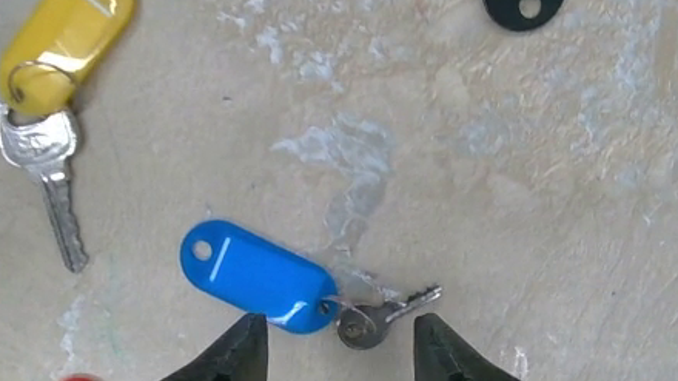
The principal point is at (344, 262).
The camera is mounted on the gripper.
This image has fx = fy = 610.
**Question:** Estimate the camera-relative 3D coordinates of the yellow-tagged key. Units: m. Axes: x right, y up, z backward.
**Answer:** -0.073, 0.065, -0.164

